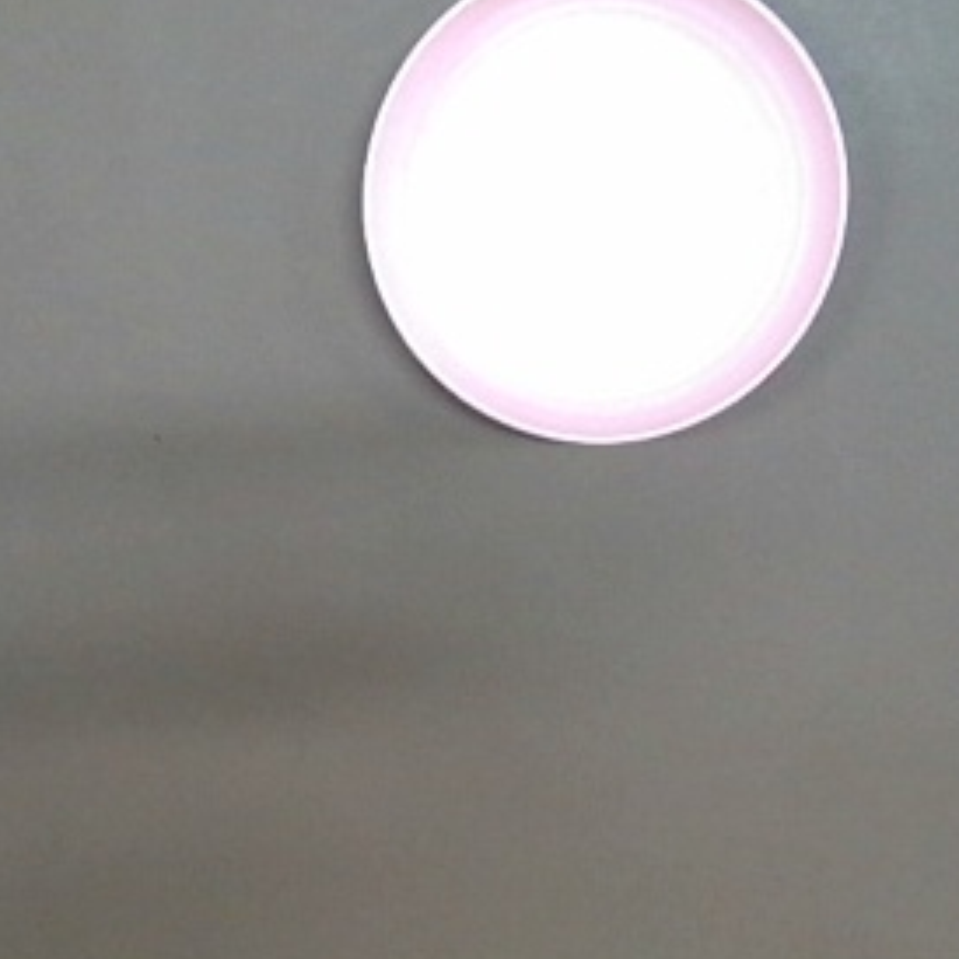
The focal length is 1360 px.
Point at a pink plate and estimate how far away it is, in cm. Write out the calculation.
Position in the image: (603, 159)
Endpoints: (365, 197), (845, 197)
Apparent size = 845 − 365 = 480 px
Physical size ≈ 19.6 cm
Distance from the camera = focal length × physical size / apparent size = 1360 × 19.6 / 480 = 55.5 cm
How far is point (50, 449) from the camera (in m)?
0.61
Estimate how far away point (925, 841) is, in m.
0.63
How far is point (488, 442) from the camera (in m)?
0.60
